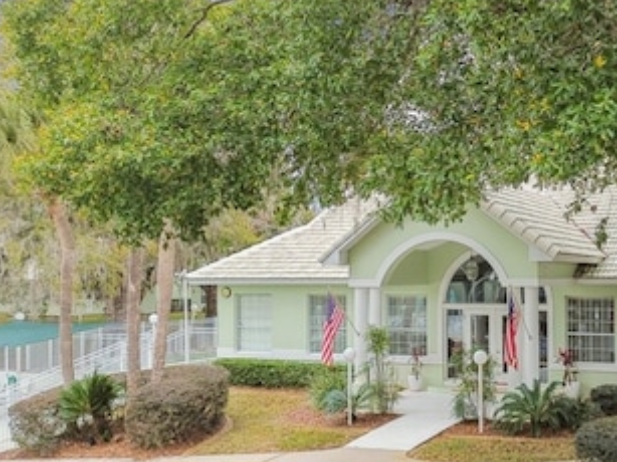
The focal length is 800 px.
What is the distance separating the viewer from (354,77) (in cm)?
917

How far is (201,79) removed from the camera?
10.4m

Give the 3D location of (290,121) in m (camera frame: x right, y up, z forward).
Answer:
(-0.19, 1.27, 9.52)

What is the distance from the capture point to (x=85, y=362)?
27535 mm

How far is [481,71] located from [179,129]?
12.1 feet

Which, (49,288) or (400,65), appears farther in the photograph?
(49,288)

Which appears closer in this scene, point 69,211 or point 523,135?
point 523,135

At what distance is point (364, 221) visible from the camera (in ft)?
61.5

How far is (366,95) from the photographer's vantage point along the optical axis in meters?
9.51

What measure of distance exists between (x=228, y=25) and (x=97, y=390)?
9854mm

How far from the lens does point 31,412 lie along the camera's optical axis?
17.5m

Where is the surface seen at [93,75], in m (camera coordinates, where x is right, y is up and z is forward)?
(-2.85, 2.09, 11.51)

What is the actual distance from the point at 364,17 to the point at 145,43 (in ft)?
12.3

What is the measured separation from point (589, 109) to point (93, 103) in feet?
21.0

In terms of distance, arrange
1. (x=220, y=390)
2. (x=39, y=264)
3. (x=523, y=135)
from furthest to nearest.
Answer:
(x=39, y=264) → (x=220, y=390) → (x=523, y=135)

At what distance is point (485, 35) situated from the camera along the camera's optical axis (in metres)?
7.67

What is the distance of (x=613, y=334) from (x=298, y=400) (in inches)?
314

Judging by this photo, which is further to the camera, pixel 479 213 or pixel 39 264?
pixel 39 264

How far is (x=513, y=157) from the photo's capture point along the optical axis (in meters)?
8.18

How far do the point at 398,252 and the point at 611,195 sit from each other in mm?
7065

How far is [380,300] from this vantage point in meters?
19.5

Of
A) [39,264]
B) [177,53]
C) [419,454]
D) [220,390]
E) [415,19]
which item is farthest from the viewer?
[39,264]

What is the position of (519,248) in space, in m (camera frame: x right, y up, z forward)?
(4.71, -0.37, 17.45)
